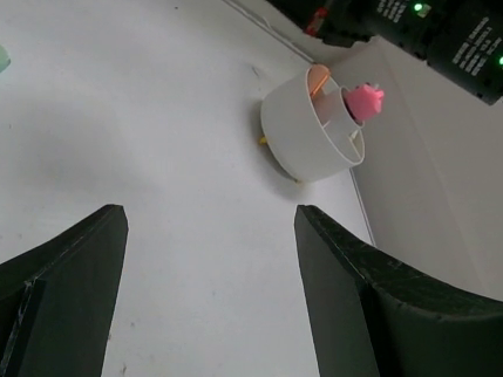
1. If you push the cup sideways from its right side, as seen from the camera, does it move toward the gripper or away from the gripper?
toward the gripper
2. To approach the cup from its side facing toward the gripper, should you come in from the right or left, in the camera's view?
left
